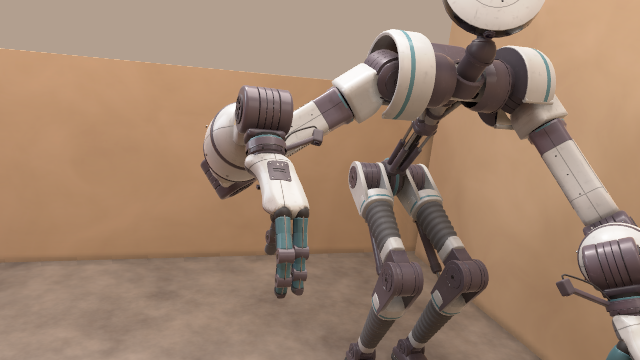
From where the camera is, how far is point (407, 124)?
2602 millimetres

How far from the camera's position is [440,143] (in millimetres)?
2548

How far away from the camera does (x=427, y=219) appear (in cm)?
155.1

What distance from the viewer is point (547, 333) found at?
181.8 cm

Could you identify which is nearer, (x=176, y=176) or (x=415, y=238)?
(x=176, y=176)

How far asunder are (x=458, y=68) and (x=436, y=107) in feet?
0.50

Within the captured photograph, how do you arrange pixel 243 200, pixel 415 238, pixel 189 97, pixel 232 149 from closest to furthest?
1. pixel 232 149
2. pixel 189 97
3. pixel 243 200
4. pixel 415 238

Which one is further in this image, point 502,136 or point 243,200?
point 243,200

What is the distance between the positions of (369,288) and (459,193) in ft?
2.15

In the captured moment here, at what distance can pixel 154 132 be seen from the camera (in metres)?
2.21

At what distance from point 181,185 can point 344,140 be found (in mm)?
864

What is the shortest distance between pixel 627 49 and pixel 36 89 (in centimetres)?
226.1

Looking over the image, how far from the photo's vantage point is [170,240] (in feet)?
7.77

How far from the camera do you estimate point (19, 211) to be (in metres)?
2.13

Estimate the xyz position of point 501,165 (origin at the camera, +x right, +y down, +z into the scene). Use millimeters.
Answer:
(800, -64, 2086)

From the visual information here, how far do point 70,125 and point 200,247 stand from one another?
834 mm

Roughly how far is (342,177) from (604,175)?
4.198ft

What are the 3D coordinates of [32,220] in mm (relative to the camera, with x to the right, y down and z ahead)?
(-1307, 184, 2152)

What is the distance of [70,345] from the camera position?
1.63 m

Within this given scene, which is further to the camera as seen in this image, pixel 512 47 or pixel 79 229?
pixel 79 229

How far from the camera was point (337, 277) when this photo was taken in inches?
93.31

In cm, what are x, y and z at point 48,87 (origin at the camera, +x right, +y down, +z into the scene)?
(-116.7, -39.8, 203.6)

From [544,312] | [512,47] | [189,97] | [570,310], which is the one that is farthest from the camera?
[189,97]
